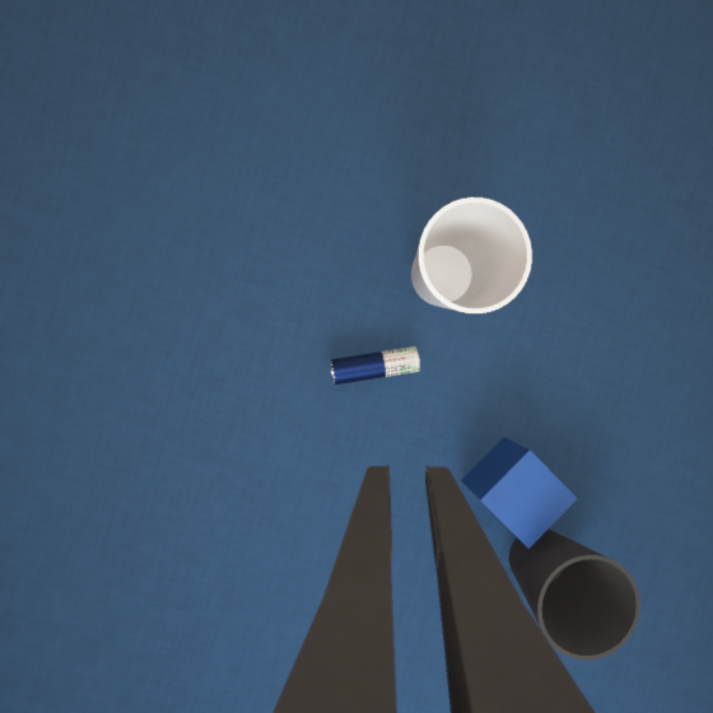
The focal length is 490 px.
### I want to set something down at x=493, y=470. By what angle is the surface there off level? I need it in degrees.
90°.

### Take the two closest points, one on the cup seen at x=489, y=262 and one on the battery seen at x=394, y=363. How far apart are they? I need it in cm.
3.7 centimetres.

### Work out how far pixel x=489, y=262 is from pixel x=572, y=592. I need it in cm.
27.8 centimetres.

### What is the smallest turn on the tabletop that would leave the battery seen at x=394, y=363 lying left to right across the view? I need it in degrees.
9°.

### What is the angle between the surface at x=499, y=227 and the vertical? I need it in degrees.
7°.

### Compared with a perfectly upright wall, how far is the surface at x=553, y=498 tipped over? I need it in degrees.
90°.

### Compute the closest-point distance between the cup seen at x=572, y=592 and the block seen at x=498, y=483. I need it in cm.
1.0 centimetres.

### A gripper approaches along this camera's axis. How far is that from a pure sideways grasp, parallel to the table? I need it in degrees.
86°.

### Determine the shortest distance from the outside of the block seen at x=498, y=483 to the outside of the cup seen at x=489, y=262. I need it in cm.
11.4 centimetres.

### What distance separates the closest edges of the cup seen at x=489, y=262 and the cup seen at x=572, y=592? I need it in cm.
18.3 centimetres.

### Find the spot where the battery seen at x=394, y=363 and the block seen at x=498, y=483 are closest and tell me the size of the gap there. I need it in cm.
9.4 centimetres.

